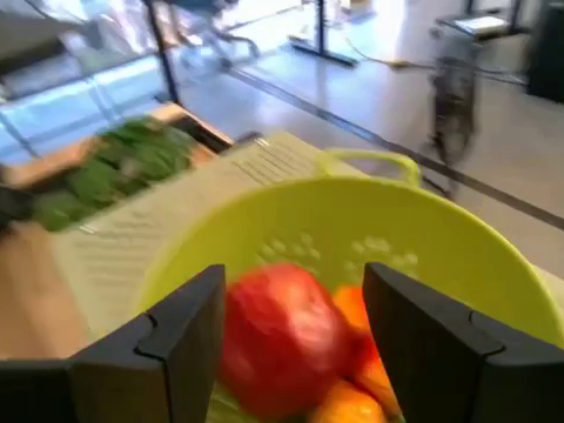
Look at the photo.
larger camera distance the surface at (438, 147) or the surface at (448, 222): surface at (438, 147)
camera range to the surface at (536, 217) (m): 1.67
deeper of the surface at (501, 221) and the surface at (396, 123): surface at (396, 123)
the surface at (259, 202) / the surface at (536, 217) distance (m): 1.85
